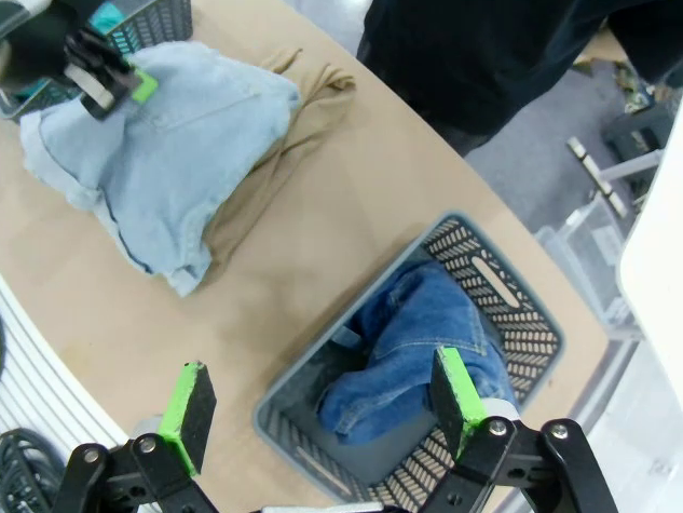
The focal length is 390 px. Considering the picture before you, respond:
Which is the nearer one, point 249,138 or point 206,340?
point 249,138

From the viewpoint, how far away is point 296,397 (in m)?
0.456

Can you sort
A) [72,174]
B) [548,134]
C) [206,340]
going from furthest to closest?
[548,134] > [206,340] > [72,174]

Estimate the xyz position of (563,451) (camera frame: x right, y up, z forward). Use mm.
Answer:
(55, -48, 77)

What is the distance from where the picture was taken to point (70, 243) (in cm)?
43.1

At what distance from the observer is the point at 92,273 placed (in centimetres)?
43.3

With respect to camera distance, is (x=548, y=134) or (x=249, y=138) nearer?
(x=249, y=138)

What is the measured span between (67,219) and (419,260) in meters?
0.478

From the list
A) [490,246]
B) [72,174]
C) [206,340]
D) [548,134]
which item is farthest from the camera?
[548,134]

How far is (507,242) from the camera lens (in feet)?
1.789

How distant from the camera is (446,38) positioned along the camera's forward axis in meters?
0.485

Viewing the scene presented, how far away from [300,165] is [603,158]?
6.540 ft

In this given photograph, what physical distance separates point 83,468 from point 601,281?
2.031 m

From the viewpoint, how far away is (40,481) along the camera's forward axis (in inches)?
18.22

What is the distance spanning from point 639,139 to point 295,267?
7.237 ft

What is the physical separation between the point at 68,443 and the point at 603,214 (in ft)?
6.744

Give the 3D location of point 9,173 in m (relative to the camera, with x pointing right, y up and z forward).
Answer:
(-0.493, 0.128, 0.420)

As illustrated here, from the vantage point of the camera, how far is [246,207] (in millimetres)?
437

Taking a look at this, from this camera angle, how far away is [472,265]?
45.2 centimetres

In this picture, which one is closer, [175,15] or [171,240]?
[171,240]

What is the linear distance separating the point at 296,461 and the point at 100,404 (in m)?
0.279

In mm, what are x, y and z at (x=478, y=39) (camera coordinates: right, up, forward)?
(181, 288, 442)

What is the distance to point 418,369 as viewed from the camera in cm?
33.1
